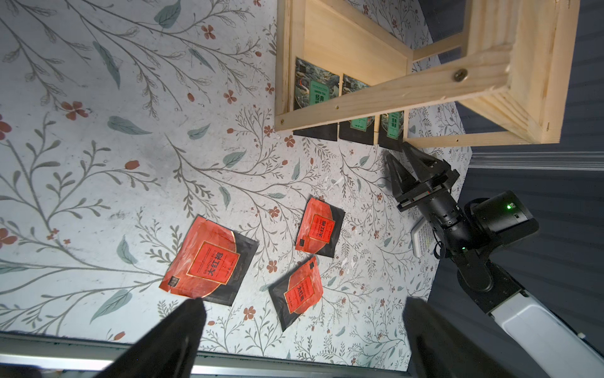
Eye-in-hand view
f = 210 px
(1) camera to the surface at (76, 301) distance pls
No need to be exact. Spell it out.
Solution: Nineteen centimetres.
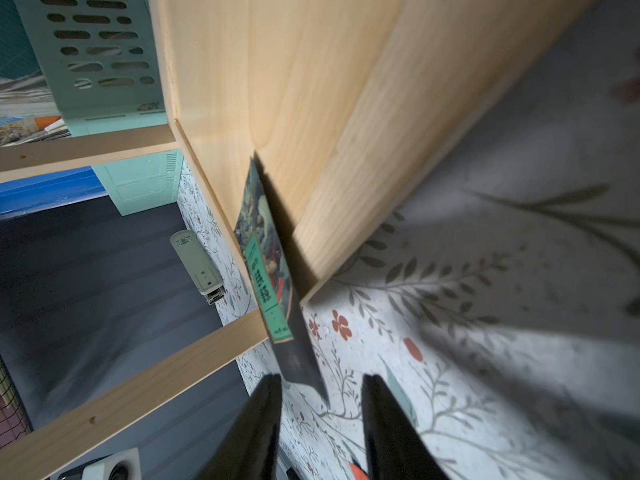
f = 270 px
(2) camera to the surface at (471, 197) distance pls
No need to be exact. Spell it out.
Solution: Seven centimetres.
